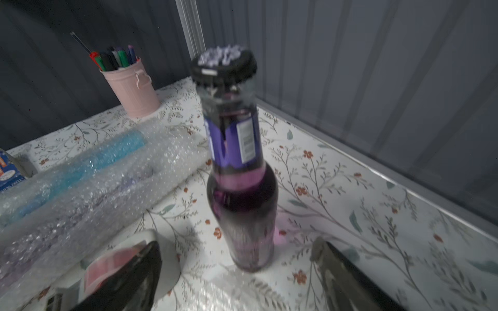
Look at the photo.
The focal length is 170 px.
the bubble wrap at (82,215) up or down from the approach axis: down
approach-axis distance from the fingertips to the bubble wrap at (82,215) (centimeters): 9
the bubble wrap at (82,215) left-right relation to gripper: left
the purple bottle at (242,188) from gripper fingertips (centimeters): 3
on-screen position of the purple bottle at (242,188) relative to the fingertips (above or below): above
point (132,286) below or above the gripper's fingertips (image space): below
